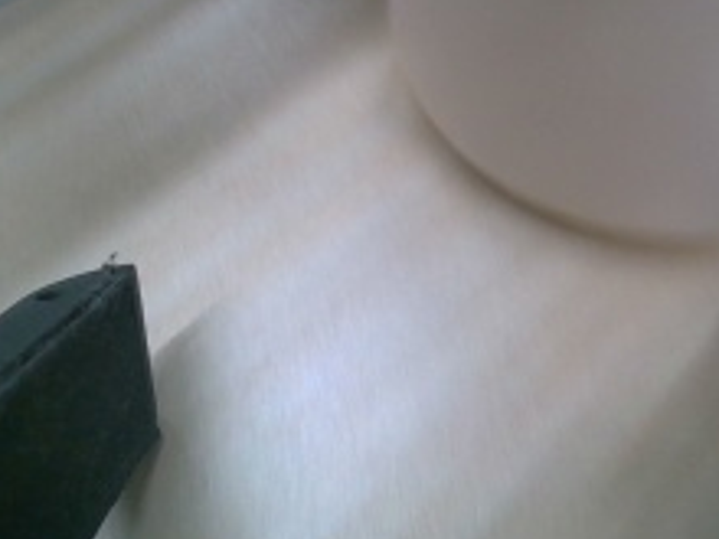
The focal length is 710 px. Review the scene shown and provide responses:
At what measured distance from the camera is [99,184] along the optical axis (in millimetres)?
114

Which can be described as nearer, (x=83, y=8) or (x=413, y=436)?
(x=413, y=436)

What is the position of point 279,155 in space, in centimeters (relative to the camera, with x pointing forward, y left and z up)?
(11.5, 1.3, 1.8)

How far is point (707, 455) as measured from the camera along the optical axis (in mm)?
90

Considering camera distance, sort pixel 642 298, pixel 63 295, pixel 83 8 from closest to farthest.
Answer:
pixel 63 295
pixel 642 298
pixel 83 8

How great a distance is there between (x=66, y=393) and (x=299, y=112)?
64 mm

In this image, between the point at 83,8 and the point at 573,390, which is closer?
the point at 573,390

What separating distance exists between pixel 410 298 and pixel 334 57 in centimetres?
4.7

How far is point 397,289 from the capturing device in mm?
103

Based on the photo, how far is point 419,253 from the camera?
0.11 meters

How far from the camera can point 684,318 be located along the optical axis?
99mm

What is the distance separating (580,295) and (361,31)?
0.201ft

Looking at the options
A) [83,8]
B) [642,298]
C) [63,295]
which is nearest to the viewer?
[63,295]

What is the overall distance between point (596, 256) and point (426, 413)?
0.114 feet

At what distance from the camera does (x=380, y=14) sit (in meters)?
0.13

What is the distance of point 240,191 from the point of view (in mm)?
112

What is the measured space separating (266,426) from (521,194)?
0.05 m

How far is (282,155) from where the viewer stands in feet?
0.38

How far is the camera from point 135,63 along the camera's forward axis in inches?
4.91

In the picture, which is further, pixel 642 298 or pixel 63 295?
pixel 642 298

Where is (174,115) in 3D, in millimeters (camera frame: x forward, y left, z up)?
(119, 30, 26)

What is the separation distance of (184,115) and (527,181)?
5.8cm

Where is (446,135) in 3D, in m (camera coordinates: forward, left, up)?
(0.111, -0.014, 0.021)
